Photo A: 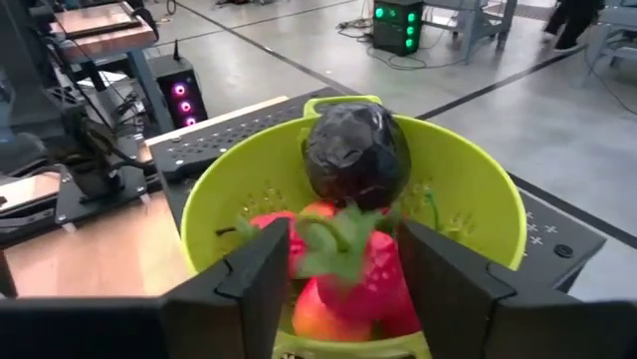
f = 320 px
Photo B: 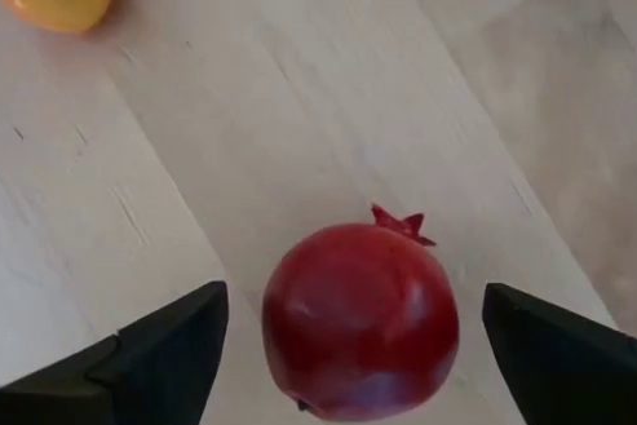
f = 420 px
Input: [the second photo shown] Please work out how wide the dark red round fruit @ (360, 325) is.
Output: Around 0.045 metres
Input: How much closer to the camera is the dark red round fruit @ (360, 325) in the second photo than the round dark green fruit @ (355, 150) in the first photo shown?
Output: 0.076 metres
